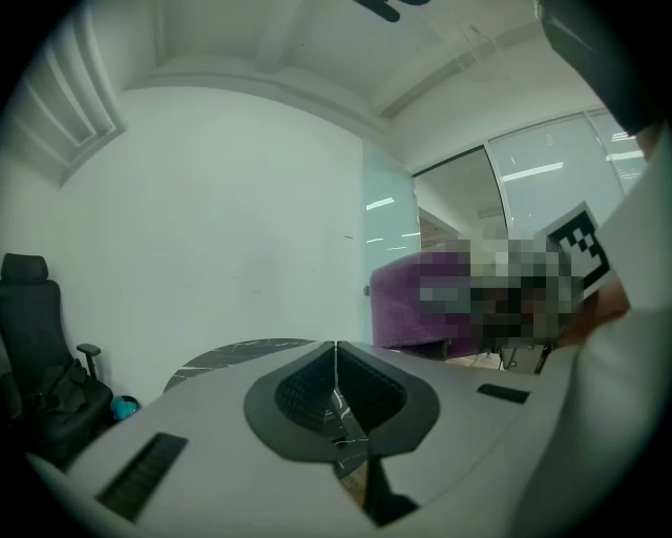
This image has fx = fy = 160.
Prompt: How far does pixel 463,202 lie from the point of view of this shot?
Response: 2614 mm

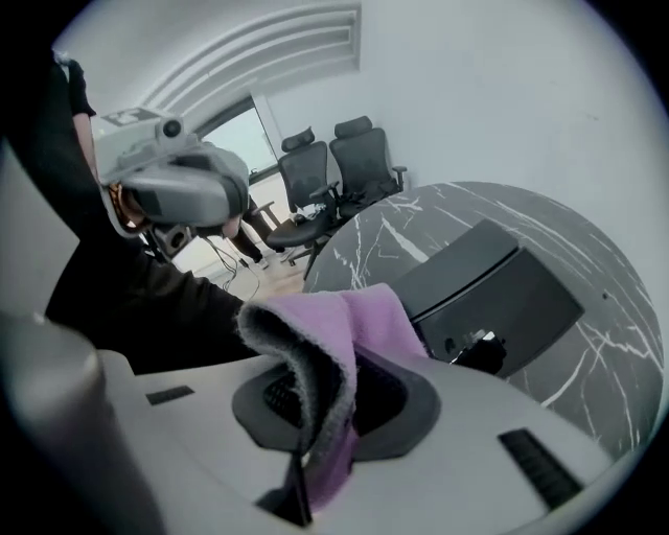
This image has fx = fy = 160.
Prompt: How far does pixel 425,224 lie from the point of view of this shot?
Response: 309 mm

